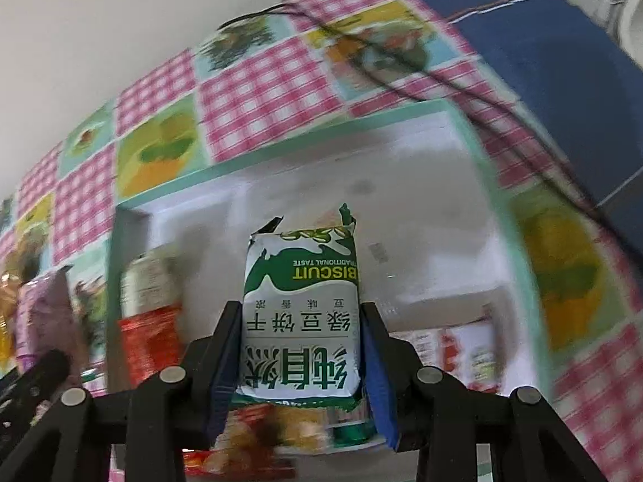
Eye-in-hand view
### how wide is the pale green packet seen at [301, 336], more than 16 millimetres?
yes

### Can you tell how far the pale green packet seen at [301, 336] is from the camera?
approx. 0.102 metres

